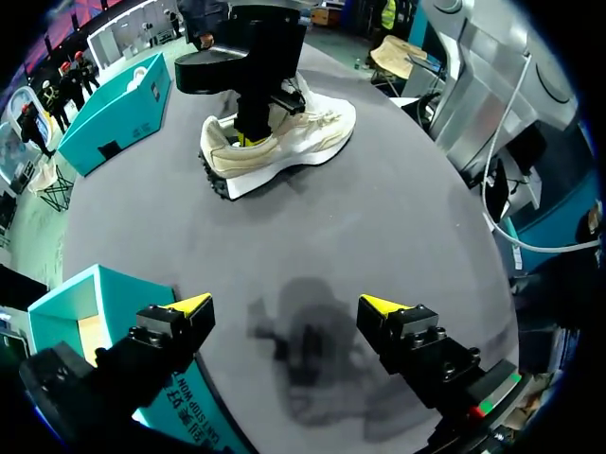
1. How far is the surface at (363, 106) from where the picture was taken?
16.3 inches
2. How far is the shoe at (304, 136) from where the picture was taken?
10.7 inches
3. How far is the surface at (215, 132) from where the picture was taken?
8.4 inches
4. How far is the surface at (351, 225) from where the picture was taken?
11.2 inches
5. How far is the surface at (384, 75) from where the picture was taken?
65.3 inches
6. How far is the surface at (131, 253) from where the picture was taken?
9.9 inches
